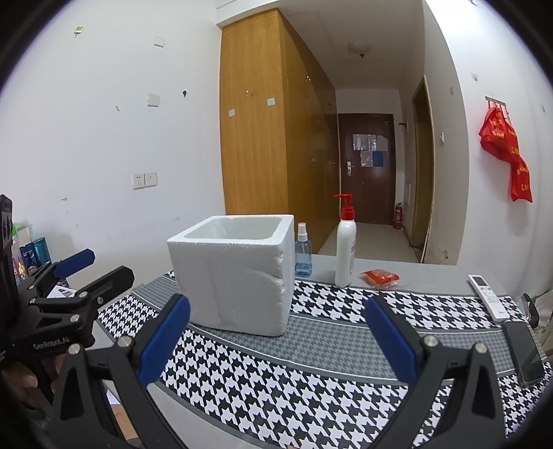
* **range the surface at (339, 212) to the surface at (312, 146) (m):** 2.1
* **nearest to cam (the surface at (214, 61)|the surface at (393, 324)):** surface at (393, 324)
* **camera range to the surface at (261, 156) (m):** 1.5
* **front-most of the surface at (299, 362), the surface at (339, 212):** surface at (299, 362)
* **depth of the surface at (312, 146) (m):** 2.0
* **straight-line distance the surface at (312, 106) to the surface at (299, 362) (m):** 2.3
